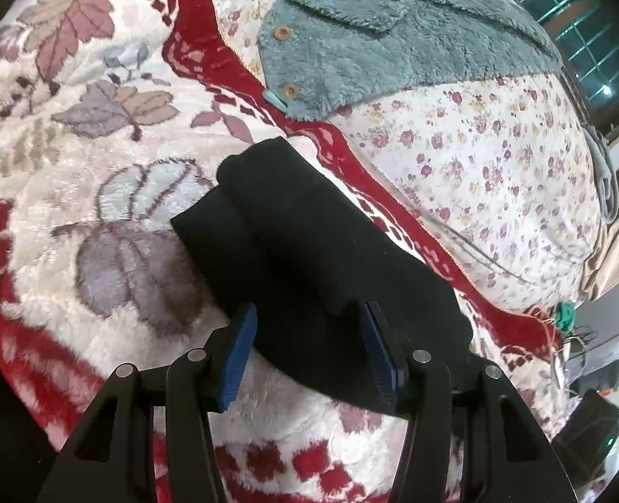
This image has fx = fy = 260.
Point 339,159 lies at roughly 36.1 cm from the camera.
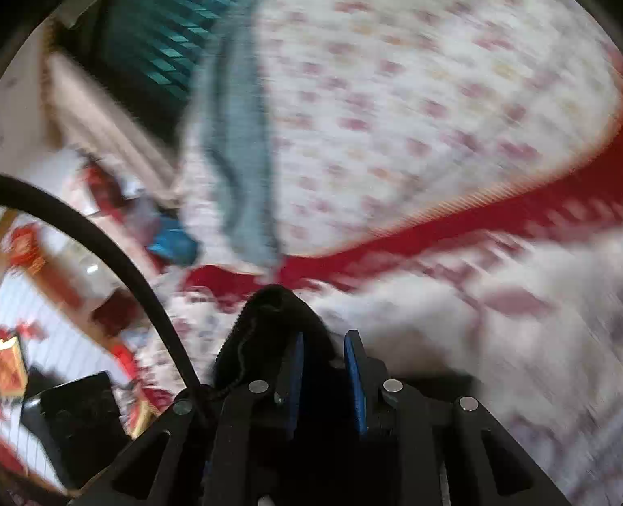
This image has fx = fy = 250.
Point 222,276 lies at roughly 75.2 cm from the camera.
